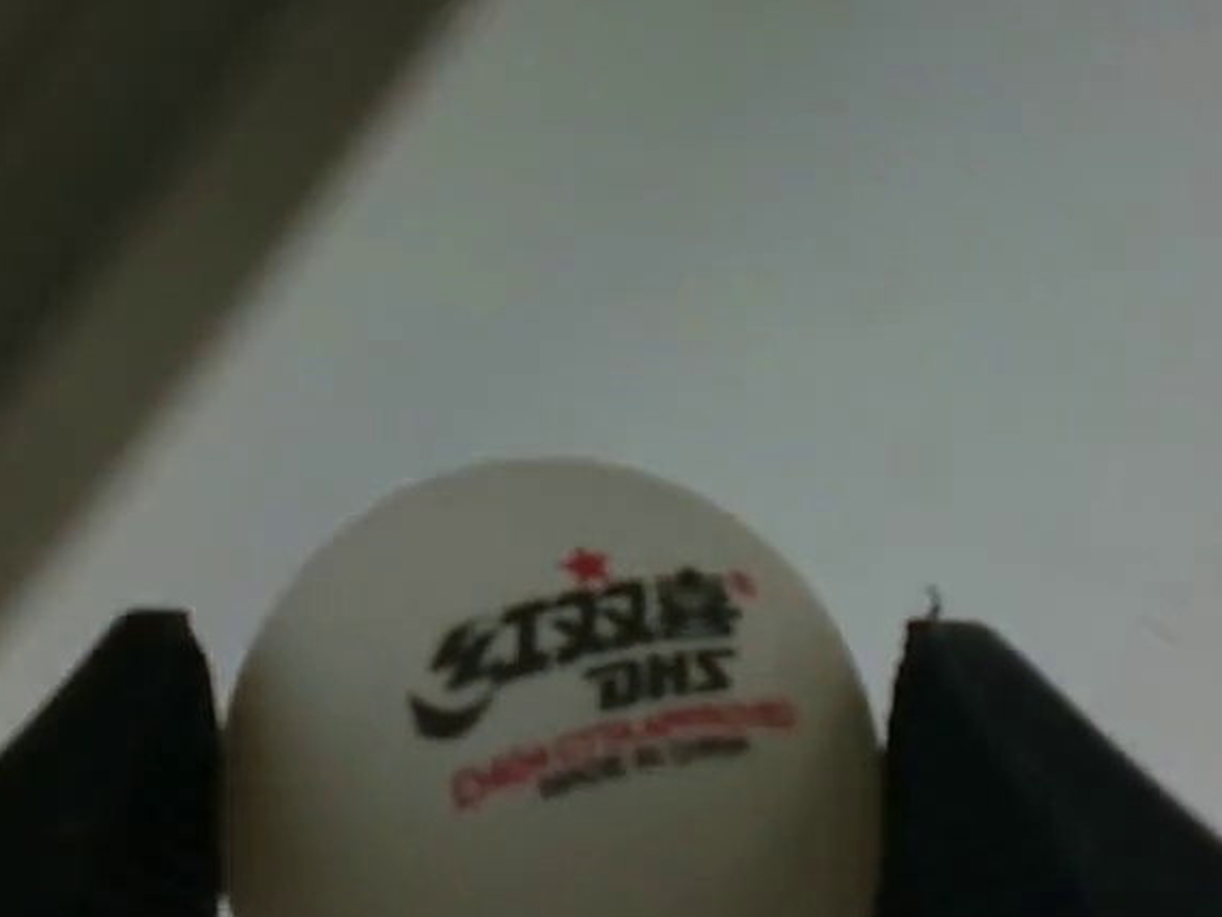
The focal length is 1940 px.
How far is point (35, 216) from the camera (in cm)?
28.5
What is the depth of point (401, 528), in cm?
10.7
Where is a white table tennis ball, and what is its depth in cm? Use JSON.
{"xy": [549, 812], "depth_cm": 9.4}
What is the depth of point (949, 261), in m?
0.279
